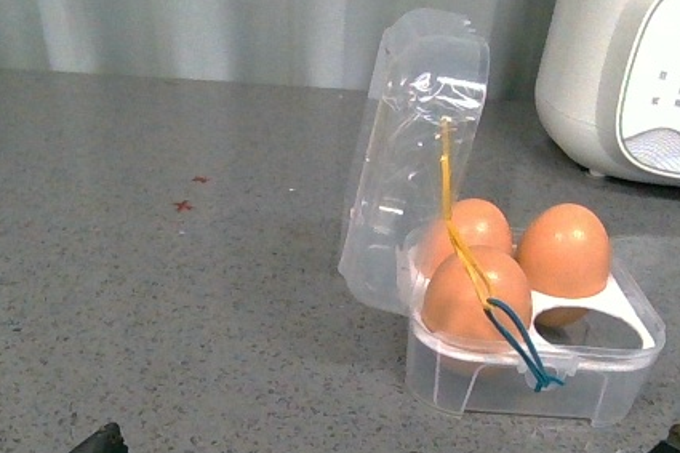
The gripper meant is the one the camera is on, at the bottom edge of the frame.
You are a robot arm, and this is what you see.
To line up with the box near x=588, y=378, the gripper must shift right.
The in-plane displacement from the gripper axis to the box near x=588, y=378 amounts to 4 in right and 3 in down.
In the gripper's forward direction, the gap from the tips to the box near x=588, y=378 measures 5 in.
